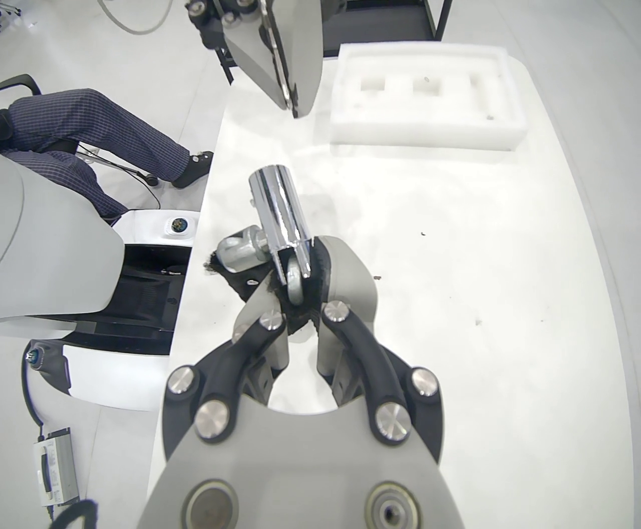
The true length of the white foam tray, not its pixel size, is 0.30m.
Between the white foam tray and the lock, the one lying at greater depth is the white foam tray.
